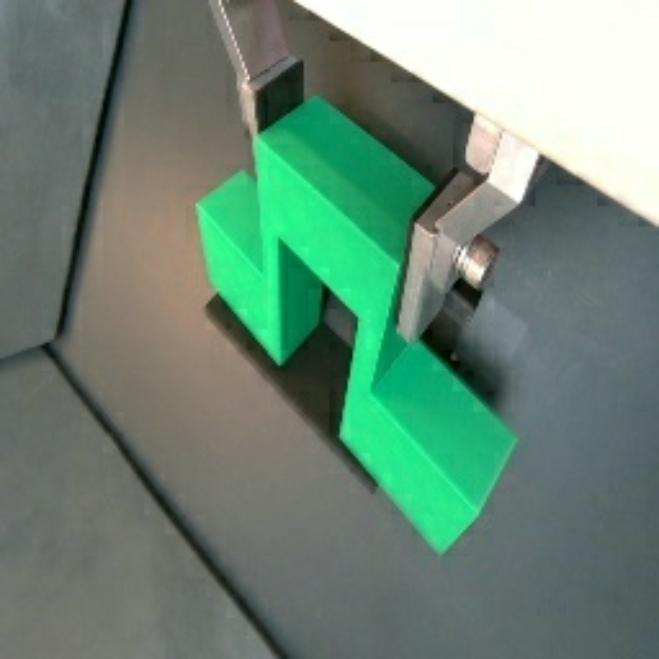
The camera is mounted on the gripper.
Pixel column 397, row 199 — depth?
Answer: 13 cm
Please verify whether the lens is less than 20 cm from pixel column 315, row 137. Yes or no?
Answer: Yes
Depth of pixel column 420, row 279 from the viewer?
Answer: 11 cm
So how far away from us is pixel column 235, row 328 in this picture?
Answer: 22 cm
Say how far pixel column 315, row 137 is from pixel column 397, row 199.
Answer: 4 cm
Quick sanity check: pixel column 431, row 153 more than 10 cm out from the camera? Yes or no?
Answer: Yes
